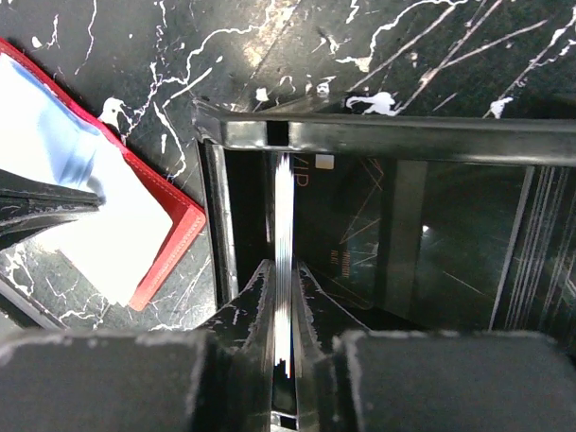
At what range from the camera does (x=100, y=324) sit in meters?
0.286

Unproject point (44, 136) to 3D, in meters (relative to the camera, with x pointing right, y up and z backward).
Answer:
(-0.140, 0.046, -0.213)

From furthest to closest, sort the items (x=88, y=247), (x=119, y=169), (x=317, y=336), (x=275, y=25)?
(x=88, y=247) → (x=119, y=169) → (x=275, y=25) → (x=317, y=336)

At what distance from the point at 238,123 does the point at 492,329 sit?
161mm

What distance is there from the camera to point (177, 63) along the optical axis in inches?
7.29

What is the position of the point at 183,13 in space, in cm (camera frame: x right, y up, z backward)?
(-4.9, 9.5, -17.5)

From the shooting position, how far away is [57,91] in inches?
8.29

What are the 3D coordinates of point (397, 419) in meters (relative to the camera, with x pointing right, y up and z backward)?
(0.011, -0.020, -0.036)

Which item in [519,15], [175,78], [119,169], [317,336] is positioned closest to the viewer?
[317,336]

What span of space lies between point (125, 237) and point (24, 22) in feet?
0.427

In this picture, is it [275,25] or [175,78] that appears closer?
[275,25]

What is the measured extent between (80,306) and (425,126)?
291mm

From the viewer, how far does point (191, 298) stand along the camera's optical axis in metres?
0.244

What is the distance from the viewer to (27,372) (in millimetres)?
32

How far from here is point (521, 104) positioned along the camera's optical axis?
14.6cm

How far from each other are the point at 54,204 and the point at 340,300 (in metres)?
0.175

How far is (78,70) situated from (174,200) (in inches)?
3.48

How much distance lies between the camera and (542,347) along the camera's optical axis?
0.109ft

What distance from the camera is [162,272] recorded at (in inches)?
9.45

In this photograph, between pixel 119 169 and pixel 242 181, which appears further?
pixel 119 169

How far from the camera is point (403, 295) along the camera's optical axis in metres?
0.191

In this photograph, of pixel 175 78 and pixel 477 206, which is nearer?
pixel 477 206

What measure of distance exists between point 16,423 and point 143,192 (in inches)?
7.52
